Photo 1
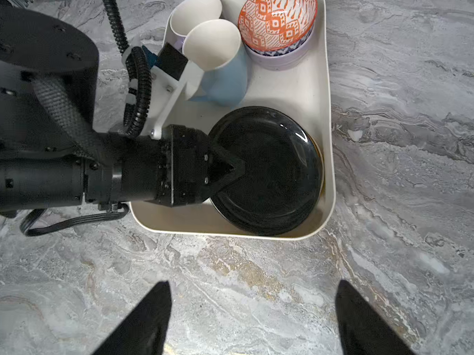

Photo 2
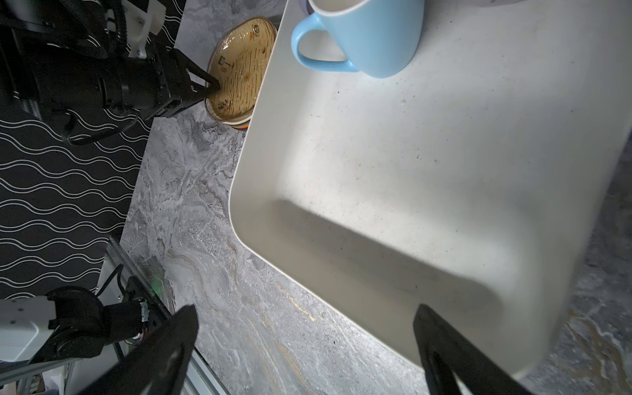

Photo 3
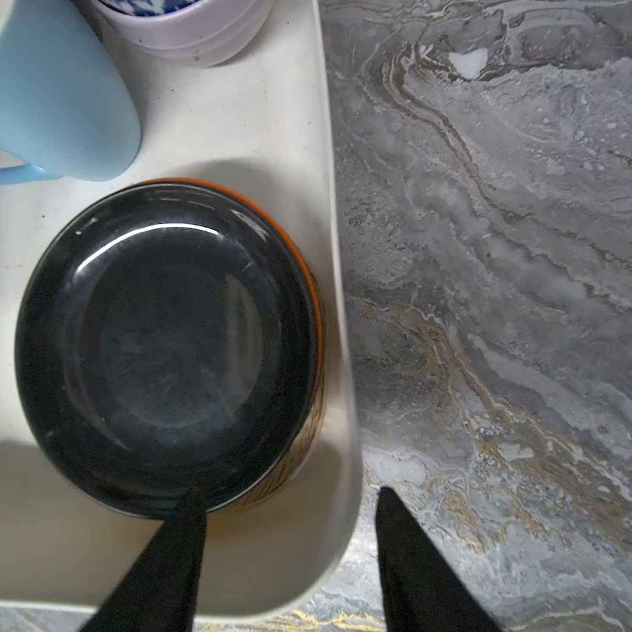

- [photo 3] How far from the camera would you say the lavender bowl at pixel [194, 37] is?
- 172 mm
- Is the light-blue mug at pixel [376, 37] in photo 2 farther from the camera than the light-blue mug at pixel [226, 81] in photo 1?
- no
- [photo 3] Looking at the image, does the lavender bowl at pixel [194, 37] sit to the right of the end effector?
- no
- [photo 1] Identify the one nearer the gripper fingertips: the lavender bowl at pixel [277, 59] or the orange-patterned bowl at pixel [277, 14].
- the lavender bowl
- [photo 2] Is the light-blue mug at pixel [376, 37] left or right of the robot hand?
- right
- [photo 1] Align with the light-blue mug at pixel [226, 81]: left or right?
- left
